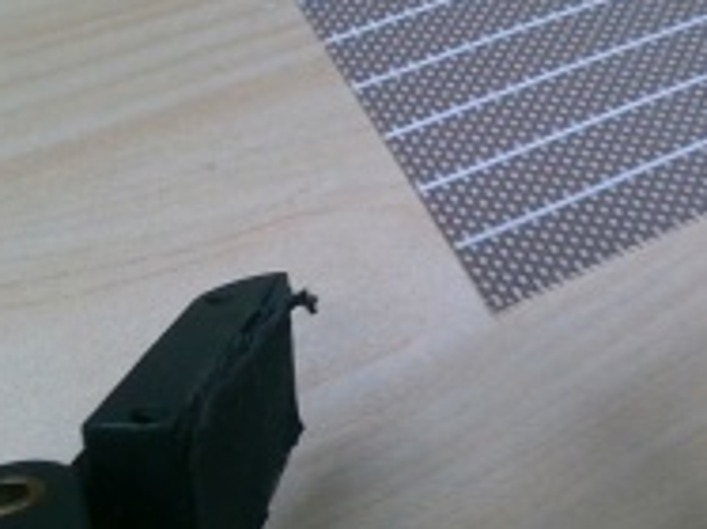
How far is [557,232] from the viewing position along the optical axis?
13.2 centimetres

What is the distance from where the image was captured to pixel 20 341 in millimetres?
131

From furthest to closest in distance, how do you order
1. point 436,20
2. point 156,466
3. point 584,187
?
point 436,20, point 584,187, point 156,466

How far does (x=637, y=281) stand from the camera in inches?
4.99

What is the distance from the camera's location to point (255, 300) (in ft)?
0.301

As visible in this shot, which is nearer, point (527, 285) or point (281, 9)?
point (527, 285)

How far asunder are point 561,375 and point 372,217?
0.134 ft

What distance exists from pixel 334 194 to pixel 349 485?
0.163 feet

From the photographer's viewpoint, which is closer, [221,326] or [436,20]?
[221,326]

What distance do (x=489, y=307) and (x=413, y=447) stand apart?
0.025 metres

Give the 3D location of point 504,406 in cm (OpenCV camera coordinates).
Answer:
(2.2, 2.1, 11.8)

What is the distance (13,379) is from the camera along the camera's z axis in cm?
12.7

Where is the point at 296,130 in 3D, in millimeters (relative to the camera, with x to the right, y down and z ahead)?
(-9, -23, 147)

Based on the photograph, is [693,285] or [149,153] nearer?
[693,285]

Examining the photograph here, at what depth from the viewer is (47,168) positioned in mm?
147

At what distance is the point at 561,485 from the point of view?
0.112 meters

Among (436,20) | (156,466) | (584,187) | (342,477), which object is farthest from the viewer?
(436,20)

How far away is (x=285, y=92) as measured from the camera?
152 millimetres

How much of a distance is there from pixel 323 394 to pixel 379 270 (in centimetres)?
2.3

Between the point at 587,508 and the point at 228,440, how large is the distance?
58 mm

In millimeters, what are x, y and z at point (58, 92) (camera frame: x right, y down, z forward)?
(-52, -31, 156)

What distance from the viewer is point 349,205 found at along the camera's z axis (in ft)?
0.455

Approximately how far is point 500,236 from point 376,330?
2.6cm
